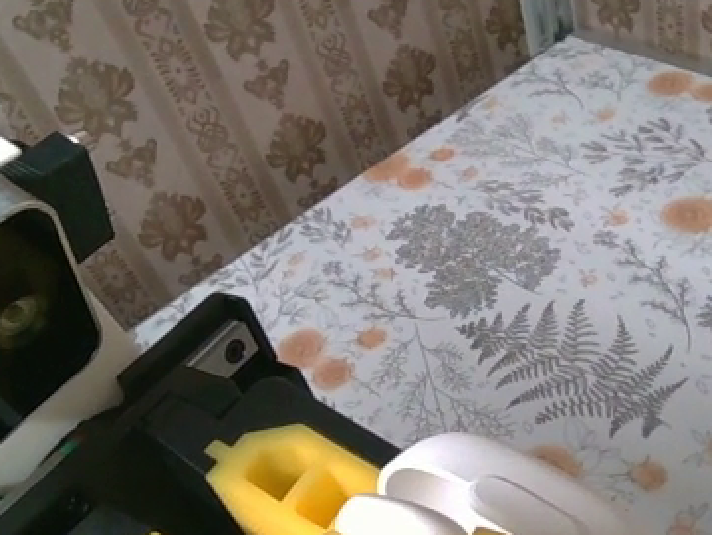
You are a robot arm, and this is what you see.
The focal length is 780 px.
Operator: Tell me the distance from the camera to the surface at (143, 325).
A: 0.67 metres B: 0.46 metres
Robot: A: 0.67 metres
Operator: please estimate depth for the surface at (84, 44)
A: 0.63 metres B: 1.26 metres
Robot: A: 0.63 metres
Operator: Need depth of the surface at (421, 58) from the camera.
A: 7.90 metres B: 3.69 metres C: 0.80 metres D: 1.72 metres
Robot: C: 0.80 metres
